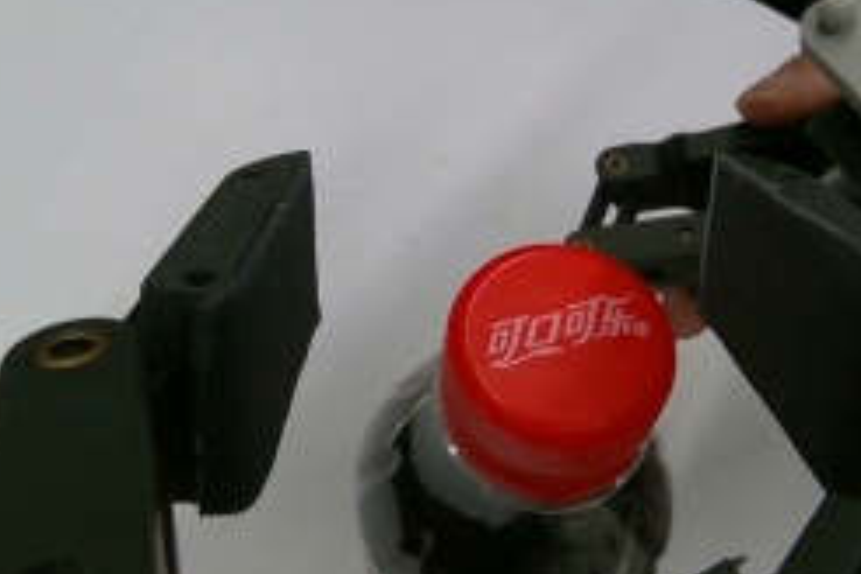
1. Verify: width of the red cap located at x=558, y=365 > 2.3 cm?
Yes.
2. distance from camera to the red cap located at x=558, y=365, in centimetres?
11.3
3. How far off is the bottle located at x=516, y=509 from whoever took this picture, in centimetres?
12.8
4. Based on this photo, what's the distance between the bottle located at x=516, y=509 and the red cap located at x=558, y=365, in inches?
1.2
